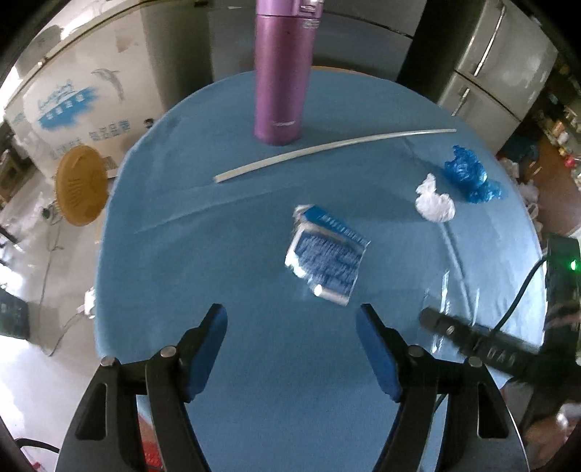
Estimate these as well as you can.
**If the crumpled white tissue at pixel x=434, y=203 is the target, which direction of camera turn would correct the aim, right or left?
a) left
b) right**
b) right

**Claim one: the crumpled white tissue at pixel x=434, y=203 sits left of the long white strip at pixel x=326, y=146. Claim two: the crumpled white tissue at pixel x=434, y=203 sits right of the long white strip at pixel x=326, y=146. Which claim is false, the second claim or the first claim?
a) the first claim
b) the second claim**
a) the first claim

**Suppose the image is rotated 180 degrees. Which of the purple bottle at pixel x=281, y=73 or the long white strip at pixel x=326, y=146 would end up nearer the top edge?
a) the purple bottle
b) the long white strip**
b) the long white strip

